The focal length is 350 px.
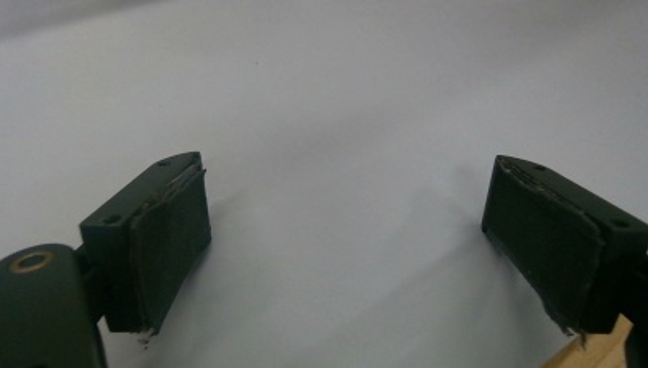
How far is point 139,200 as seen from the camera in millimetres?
66

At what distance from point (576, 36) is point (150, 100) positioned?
7.49 inches

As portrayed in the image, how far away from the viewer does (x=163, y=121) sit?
4.96 inches

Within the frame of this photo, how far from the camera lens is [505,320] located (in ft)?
0.300

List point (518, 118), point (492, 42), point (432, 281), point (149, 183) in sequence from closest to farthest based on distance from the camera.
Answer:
point (149, 183) < point (432, 281) < point (518, 118) < point (492, 42)

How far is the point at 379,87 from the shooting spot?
139 millimetres

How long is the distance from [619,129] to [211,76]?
15.8cm

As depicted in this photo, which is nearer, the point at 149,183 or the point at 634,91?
the point at 149,183

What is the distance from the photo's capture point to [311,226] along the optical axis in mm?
105

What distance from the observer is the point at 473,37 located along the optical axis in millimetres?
159

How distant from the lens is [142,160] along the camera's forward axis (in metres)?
0.116

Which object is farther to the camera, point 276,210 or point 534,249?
point 276,210

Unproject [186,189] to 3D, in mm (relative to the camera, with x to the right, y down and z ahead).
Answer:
(-31, 1, 78)

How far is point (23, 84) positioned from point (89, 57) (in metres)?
0.026

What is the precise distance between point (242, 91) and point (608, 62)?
0.521 feet

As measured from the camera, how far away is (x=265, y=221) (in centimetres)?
10.5

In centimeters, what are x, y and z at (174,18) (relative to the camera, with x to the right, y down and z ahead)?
(-6.9, -7.7, 16.1)

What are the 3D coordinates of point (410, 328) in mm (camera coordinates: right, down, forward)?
(22, 37, 90)

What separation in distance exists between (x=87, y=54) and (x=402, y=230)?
0.479 ft

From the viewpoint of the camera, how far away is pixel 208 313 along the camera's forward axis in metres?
0.090

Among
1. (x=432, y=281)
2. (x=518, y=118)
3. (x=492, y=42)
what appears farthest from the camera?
(x=492, y=42)

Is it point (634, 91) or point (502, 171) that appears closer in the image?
point (502, 171)

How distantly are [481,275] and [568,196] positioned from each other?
0.039m
